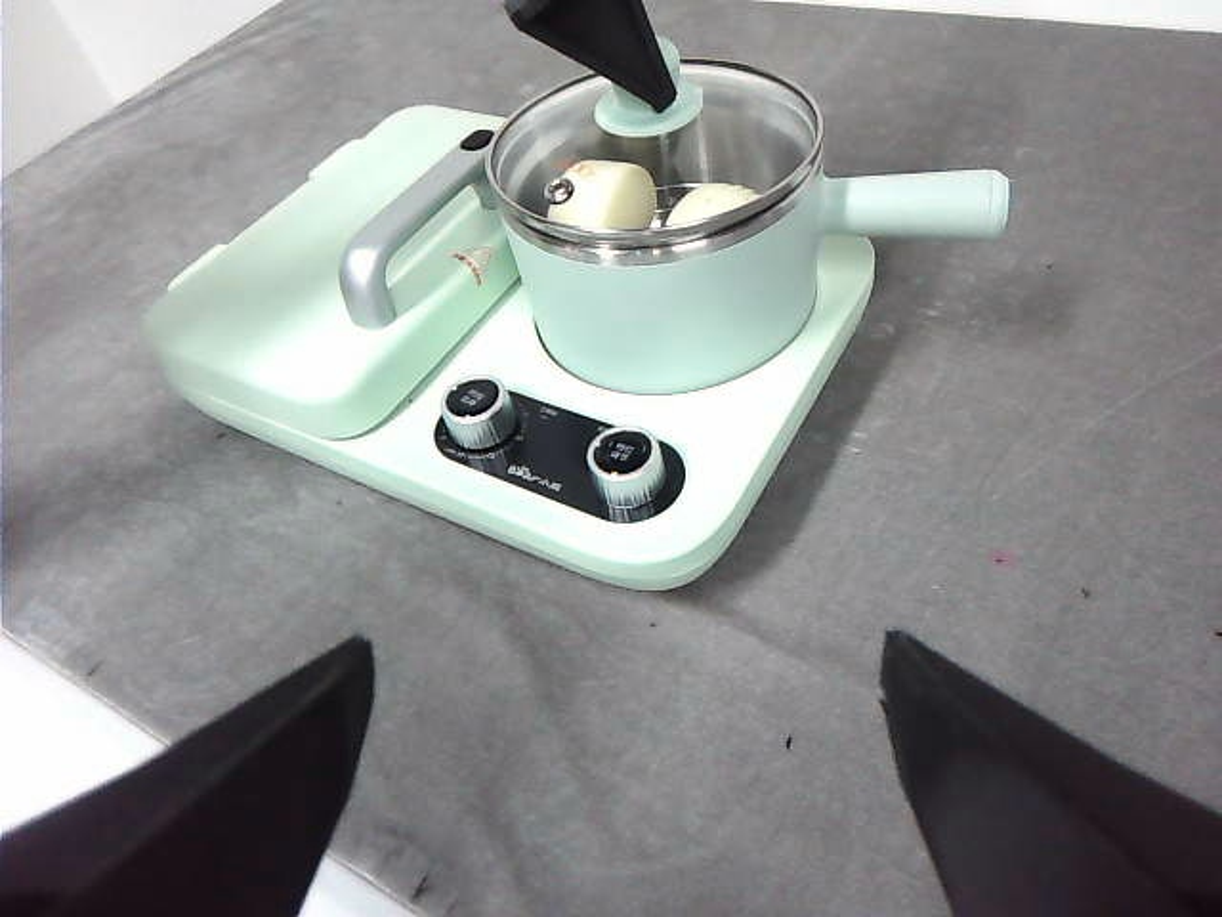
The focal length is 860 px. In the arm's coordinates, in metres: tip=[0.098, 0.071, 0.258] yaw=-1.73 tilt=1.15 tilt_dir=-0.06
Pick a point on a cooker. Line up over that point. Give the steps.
Cooker: at (736, 490)
Going straight down, the gripper lands: below the picture
Offset right in the picture ~ 0.011 m
Offset up in the picture ~ 0.189 m
Picture right, in the arm's axes = (cos(yaw), sin(yaw)) = (cos(-1.73), sin(-1.73)) = (-0.159, -0.987)
Picture up, in the arm's axes = (-sin(yaw), cos(yaw)) = (0.987, -0.159)
Move = offset right * picture right + offset up * picture up = 0.011 * (-0.159, -0.987) + 0.189 * (0.987, -0.159) = (0.185, -0.041) m
New position = tip + move = (0.098, 0.071) + (0.185, -0.041) = (0.283, 0.030) m
Length of the move = sqrt(0.185**2 + (-0.041)**2) = 0.189 m
Already lined up (within 0.02 m)? 0.189 >= 0.02, so no
